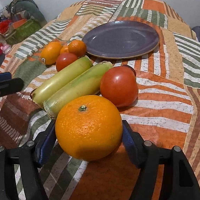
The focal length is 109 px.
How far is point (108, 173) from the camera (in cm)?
8.5
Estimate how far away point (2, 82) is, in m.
0.099
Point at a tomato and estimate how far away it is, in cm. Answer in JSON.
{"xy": [118, 86], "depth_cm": 11.6}
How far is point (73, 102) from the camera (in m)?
0.105
